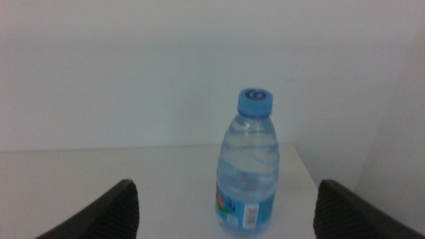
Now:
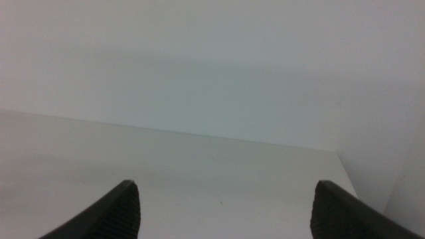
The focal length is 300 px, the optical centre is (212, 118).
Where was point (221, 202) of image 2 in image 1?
out of view
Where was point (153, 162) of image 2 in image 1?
[13, 226]
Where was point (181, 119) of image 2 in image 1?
[64, 135]
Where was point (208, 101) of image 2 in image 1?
[100, 103]
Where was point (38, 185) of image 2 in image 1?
out of view
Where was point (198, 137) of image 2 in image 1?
[95, 159]
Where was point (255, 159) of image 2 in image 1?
[183, 182]
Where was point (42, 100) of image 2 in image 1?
out of view
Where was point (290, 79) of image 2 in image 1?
[218, 57]
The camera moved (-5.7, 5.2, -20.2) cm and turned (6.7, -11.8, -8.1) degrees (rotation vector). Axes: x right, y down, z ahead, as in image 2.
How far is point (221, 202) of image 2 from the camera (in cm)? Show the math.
Same point in image 1: out of view, so can't triangulate
Depth by eye ~ 47.8 cm
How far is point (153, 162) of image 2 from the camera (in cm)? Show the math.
Same point in image 1: (13, 226)
Lens distortion: small
Without the rotation = (13, 226) rotated by (-6.7, 11.8, 8.1) degrees = (72, 229)
Shift in x = 72 - 153 = -81 px
Pixels from centre = 72 - 212 = -140 px
Depth = (focal length * move right - pixels from centre * move ahead) / shift = (300 * (-5.7) - (-140) * (-20.2)) / (-81) = (-1710 - 2828) / (-81) = -4538 / (-81) = 56.0 cm
